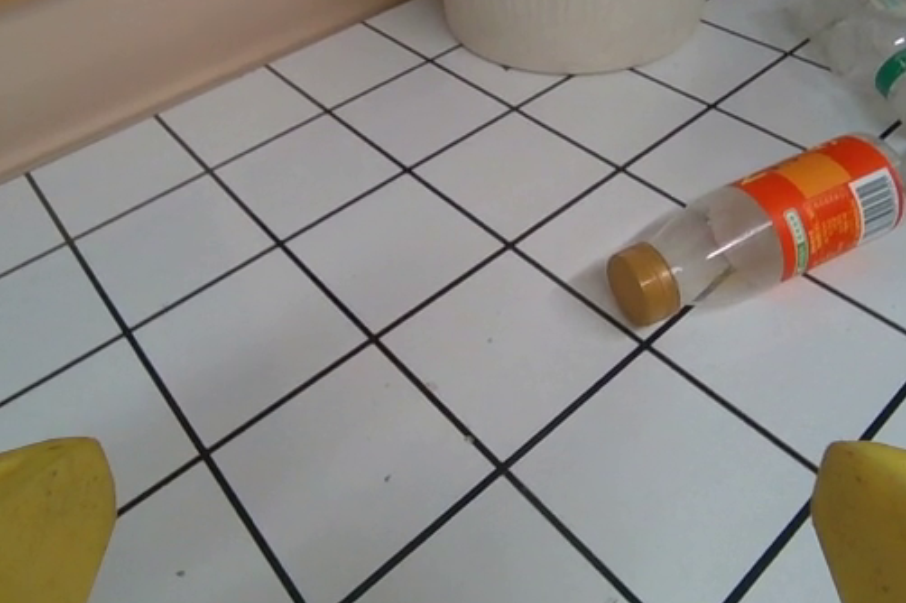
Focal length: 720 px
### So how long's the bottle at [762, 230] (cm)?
15.8 centimeters.

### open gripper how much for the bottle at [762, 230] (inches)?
2.1 inches.

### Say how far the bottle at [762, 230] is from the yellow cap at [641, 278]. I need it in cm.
6.5 centimeters.

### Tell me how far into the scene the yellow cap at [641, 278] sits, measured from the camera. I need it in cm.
34.5 centimeters.

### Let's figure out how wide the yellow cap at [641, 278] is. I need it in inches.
1.2 inches.

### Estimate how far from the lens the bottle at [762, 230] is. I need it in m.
0.349 meters.

